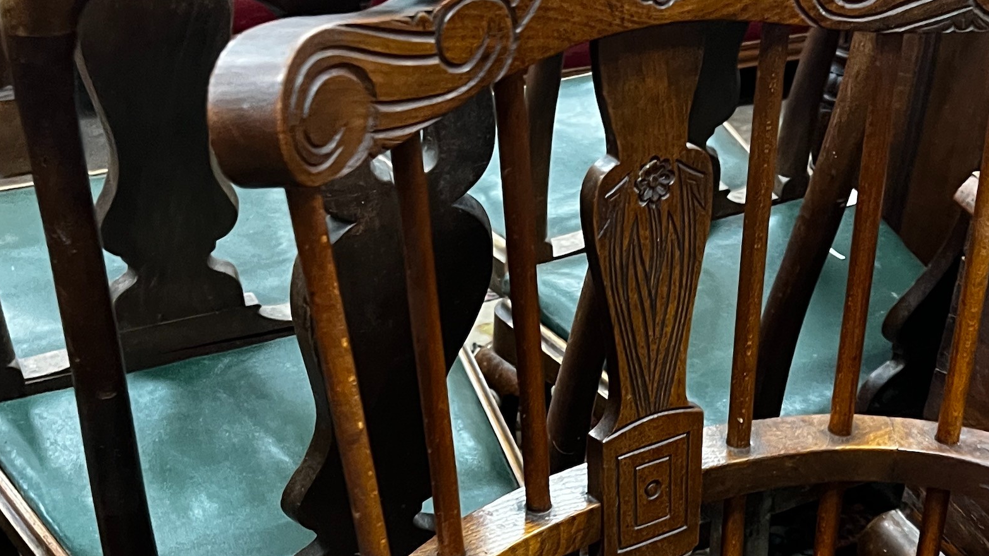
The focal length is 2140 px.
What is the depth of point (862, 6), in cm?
116.0
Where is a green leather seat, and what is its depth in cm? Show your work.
Position in the image: (209, 476)
Edges: (12, 481), (506, 461)
Span in the image = √((506 − 12)² + (481 − 461)²) = 494 px
Physical span ≈ 35.7 cm
Depth = focal length × physical span ÷ span in the image = 2140 × 35.7 ÷ 494 = 154.7 cm
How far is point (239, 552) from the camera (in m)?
1.500
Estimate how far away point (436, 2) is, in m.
1.044
